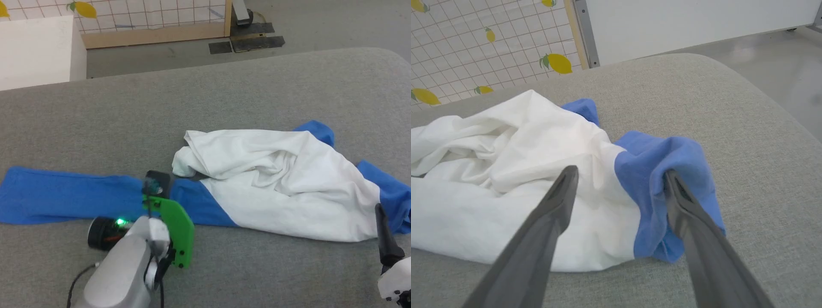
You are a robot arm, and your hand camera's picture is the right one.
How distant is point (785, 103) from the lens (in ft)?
2.81

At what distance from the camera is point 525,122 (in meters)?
0.20

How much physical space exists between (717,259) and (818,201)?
0.577 feet

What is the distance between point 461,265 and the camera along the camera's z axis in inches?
6.69

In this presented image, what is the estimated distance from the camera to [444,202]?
6.93 inches

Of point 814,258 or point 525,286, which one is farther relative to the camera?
point 814,258

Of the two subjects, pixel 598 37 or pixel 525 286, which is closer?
pixel 525 286

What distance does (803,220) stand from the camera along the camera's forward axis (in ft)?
0.54

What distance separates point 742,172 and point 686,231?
6.10 inches

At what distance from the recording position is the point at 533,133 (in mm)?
201

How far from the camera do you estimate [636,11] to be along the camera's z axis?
929 mm

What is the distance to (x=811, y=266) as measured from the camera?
0.14 meters

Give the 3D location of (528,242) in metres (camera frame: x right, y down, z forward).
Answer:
(-0.028, 0.028, 0.066)

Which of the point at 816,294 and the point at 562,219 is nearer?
the point at 562,219

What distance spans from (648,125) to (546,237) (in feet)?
0.68

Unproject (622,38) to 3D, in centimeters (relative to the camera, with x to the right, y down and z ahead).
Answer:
(2.8, -55.2, 100.3)

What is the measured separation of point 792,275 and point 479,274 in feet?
0.76

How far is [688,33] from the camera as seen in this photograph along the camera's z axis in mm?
1033

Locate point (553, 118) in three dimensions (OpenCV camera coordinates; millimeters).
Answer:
(-63, -36, 210)

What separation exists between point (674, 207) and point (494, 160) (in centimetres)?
19.7

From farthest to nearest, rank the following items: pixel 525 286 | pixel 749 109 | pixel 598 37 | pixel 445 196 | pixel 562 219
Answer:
pixel 598 37 > pixel 749 109 > pixel 445 196 > pixel 562 219 > pixel 525 286

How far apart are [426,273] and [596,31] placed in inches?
41.02

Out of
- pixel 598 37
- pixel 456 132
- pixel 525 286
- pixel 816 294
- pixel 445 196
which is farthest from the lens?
pixel 598 37
